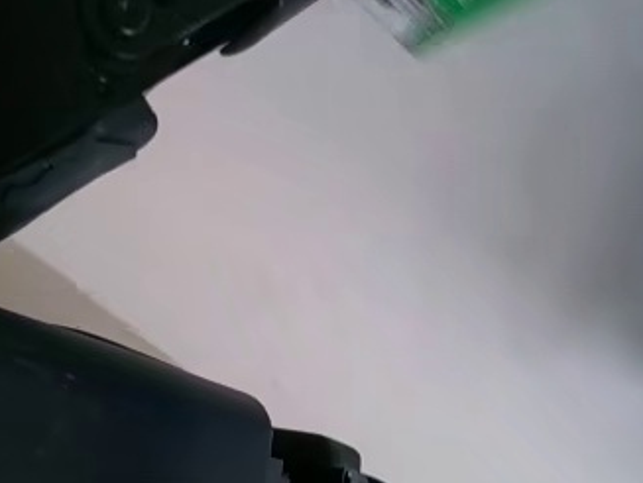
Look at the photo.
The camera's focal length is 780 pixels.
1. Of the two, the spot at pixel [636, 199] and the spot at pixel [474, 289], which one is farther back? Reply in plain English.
Of the spot at pixel [636, 199] and the spot at pixel [474, 289], the one with the larger depth is the spot at pixel [474, 289].
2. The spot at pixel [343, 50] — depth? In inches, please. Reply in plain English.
The spot at pixel [343, 50] sits 10.2 inches from the camera.
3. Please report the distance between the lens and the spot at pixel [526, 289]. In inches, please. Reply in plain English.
Looking through the camera, the spot at pixel [526, 289] is about 12.1 inches away.
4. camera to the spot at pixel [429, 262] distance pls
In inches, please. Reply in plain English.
Judging by eye, the spot at pixel [429, 262] is 12.4 inches from the camera.
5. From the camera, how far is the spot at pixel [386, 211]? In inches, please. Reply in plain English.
The spot at pixel [386, 211] is at a depth of 12.0 inches.
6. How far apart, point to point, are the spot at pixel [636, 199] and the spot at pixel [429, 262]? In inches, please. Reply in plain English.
Measured in 3D, the distance from the spot at pixel [636, 199] to the spot at pixel [429, 262] is 3.2 inches.
